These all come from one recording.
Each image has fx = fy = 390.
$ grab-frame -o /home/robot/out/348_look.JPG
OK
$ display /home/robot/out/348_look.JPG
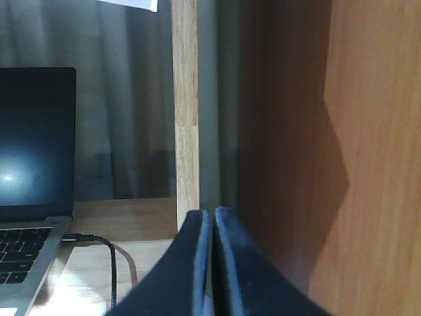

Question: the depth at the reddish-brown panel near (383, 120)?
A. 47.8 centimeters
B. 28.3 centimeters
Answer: B

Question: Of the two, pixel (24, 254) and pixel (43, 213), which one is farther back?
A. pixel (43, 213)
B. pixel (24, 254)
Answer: A

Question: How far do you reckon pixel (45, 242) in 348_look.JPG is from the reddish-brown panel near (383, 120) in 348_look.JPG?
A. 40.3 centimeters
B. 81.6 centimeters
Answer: A

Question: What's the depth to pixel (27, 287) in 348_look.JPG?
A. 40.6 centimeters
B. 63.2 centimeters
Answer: A

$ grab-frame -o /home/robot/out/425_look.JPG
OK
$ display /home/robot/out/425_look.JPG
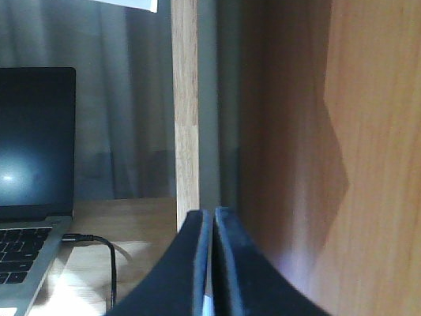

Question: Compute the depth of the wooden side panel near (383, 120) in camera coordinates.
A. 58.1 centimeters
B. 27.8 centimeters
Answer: B

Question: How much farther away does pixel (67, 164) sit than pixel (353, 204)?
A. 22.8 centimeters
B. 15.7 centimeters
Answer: A

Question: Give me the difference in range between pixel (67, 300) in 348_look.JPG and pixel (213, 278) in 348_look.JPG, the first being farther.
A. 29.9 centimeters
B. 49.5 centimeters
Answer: A

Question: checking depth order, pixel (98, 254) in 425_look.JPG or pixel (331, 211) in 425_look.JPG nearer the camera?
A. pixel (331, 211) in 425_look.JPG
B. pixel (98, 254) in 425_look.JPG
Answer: A

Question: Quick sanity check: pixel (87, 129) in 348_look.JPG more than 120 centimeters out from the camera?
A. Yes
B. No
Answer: B

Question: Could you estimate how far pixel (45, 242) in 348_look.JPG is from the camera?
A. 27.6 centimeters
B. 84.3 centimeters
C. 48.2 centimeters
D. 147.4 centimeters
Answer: C

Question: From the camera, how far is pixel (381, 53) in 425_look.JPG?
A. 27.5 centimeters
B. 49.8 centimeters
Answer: A

